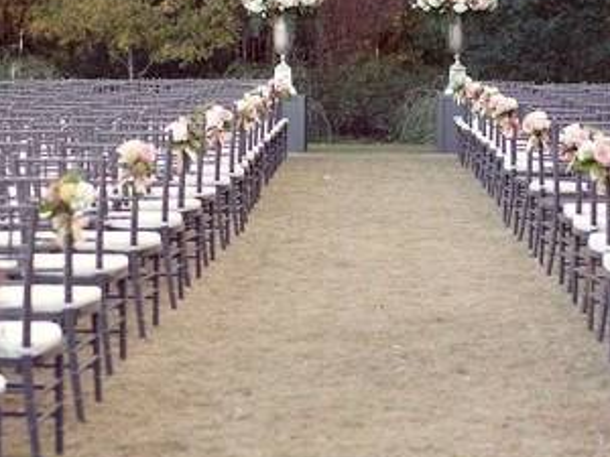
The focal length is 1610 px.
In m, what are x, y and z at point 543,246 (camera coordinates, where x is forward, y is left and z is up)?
(12.09, -1.80, -0.14)

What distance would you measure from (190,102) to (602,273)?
8.28 metres

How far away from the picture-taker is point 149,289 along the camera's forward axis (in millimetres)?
11034

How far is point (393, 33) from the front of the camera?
32507 mm

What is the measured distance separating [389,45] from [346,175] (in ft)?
41.7

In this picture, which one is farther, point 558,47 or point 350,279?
point 558,47

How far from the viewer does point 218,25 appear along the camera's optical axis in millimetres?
31231

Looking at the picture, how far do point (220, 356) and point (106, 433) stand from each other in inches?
66.3

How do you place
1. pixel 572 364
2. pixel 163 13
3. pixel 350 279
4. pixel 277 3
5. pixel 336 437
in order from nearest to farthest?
pixel 336 437 < pixel 572 364 < pixel 350 279 < pixel 277 3 < pixel 163 13

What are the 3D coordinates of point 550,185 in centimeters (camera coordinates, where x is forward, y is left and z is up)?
(1251, -191, 33)

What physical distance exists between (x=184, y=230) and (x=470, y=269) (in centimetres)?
232

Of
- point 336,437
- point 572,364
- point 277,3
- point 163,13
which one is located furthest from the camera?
point 163,13

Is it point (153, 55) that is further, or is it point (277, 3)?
point (153, 55)

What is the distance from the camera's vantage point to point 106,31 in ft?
97.8

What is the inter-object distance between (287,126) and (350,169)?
9.66 ft

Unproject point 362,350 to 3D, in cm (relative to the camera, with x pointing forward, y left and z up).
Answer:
(878, -32, -66)

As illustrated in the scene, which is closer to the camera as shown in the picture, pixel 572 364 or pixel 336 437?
pixel 336 437

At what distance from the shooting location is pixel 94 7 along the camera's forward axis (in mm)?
29464

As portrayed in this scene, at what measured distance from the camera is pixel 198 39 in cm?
3066

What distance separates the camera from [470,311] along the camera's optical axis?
10.0 metres

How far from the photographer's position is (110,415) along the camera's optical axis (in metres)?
7.39

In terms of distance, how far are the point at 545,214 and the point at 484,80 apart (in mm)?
17915

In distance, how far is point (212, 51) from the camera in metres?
31.8
